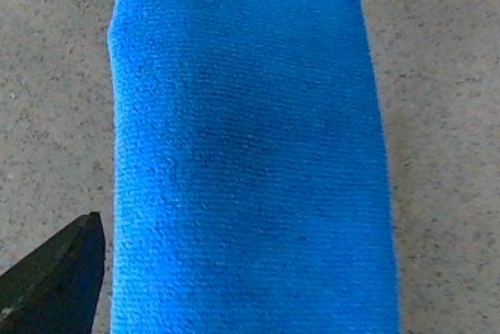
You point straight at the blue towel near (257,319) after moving 1.8 cm to the left and 8.9 cm down.
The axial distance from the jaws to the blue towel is 6.1 cm.
